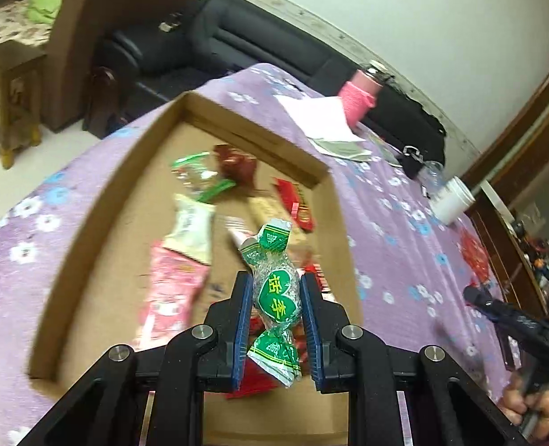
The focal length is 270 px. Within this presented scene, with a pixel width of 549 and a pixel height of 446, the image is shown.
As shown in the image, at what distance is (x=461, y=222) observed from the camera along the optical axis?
27.51 inches

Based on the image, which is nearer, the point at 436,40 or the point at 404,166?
the point at 404,166

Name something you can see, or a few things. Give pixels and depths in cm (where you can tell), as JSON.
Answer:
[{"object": "wooden stool", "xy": [6, 89]}, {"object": "dark sofa", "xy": [233, 36], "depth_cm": 128.6}, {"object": "pink packet", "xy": [171, 289], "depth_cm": 15.1}, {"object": "white packet", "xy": [191, 228], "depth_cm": 18.9}, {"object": "shallow cardboard box", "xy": [109, 210], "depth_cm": 16.2}, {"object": "green twist-wrapped candy", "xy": [275, 291], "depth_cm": 11.5}]

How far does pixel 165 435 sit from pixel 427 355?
73 mm

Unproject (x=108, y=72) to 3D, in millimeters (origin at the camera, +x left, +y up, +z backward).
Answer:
(768, 688, -950)

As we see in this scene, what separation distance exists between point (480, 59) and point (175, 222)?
214.5cm

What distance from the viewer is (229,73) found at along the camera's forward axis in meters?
1.290

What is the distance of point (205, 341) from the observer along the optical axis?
0.250ft

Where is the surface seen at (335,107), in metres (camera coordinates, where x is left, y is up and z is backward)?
(-0.138, 0.260, -0.569)

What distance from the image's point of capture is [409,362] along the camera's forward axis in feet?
0.223

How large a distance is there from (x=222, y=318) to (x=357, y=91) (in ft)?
2.015

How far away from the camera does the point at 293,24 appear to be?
140.4 cm

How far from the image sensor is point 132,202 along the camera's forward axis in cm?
19.4

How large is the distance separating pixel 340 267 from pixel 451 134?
2.003 meters

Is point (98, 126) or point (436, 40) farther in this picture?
point (436, 40)

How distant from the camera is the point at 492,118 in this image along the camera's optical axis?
4.836 feet

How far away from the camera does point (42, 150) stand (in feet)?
3.081

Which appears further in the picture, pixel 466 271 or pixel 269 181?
pixel 466 271
